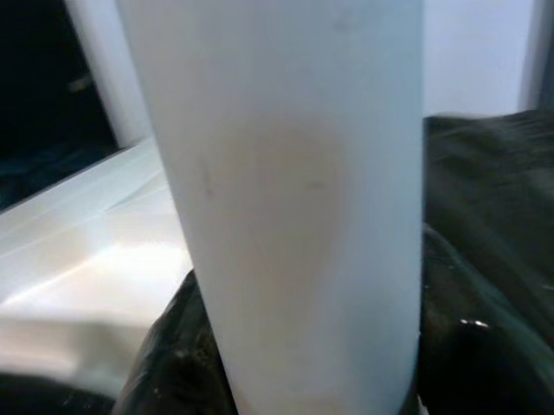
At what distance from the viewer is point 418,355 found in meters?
0.060

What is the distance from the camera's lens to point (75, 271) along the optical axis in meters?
0.323

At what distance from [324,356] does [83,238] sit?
0.373 meters

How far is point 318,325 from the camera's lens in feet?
0.180

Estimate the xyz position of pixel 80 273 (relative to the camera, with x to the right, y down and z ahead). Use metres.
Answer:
(-0.180, 0.065, 0.320)

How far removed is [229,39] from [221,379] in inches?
2.14

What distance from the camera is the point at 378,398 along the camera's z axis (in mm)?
58

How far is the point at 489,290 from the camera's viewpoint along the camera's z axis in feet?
0.188

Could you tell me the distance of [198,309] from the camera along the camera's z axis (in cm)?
6.2

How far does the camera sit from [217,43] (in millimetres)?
52

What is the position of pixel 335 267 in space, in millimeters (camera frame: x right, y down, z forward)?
(9, 10, 54)

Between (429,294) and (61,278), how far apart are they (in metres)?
0.340

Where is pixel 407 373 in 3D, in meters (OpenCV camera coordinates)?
(0.022, 0.029, 0.060)

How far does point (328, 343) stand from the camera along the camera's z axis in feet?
0.182

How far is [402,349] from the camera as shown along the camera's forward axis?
0.059 meters

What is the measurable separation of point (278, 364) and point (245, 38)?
51mm
